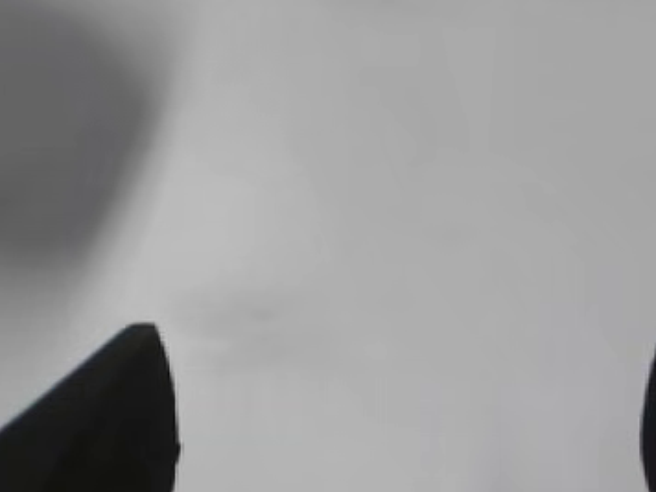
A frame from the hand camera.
**Question:** Estimate depth: the spot at pixel (222, 93).
**Answer:** approx. 15.1 inches

**Question:** Tell me the distance from the camera to the spot at pixel (417, 437).
**Answer:** approx. 13.6 inches

**Question:** Is the spot at pixel (365, 177) more remote from the camera than the spot at pixel (67, 481)?
**Answer:** yes

**Question:** How far back from the lens is the spot at pixel (102, 98)?
**Answer:** approx. 15.2 inches

**Question:** Camera-to-spot at pixel (386, 109) range?
**Answer:** approx. 14.8 inches

**Question:** distance camera the spot at pixel (131, 345)
**Answer:** approx. 4.4 inches

**Question:** Estimate, in the real 3D scene, the distance from the spot at pixel (365, 177) to the spot at pixel (131, 345).
**Answer:** approx. 10.4 inches

